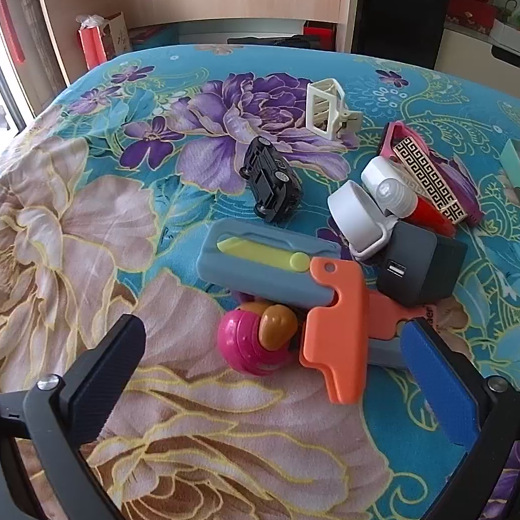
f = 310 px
Starting at the white cap seen at [394, 196] and applying the offset to the black toy car seen at [275, 184] twice, on which side of the black toy car seen at [275, 184] do you land, right or left?
Left.

To touch the white cap seen at [394, 196] and then the black toy car seen at [275, 184], should the gripper travel to the right or left?
Left.

